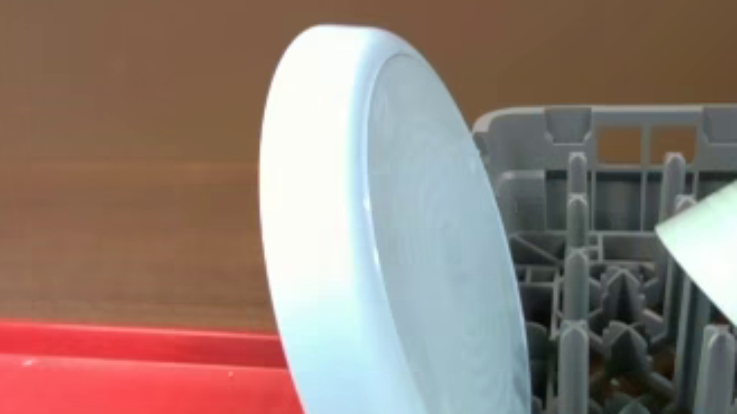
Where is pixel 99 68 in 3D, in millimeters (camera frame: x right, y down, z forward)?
(-242, -127, 694)

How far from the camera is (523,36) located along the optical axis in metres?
0.57

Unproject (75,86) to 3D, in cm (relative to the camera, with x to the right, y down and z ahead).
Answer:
(-27.0, -11.3, 71.0)

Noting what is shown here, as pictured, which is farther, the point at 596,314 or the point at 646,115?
the point at 646,115

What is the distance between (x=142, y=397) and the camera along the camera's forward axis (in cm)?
40.7

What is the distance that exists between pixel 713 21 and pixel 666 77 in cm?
5.5

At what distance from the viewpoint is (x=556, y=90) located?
1.921 feet

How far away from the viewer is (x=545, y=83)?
585mm

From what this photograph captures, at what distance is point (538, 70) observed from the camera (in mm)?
582

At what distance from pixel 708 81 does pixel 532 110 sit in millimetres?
202

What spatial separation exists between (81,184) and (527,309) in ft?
1.50

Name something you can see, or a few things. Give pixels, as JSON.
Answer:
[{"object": "plate", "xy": [397, 292]}]

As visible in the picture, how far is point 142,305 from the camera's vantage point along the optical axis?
0.50 meters

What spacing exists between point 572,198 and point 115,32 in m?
0.46

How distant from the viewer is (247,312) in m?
0.47

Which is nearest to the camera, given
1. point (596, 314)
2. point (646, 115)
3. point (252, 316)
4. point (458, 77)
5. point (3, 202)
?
point (596, 314)

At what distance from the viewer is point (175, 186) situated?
2.189 feet

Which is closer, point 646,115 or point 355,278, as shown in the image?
point 355,278
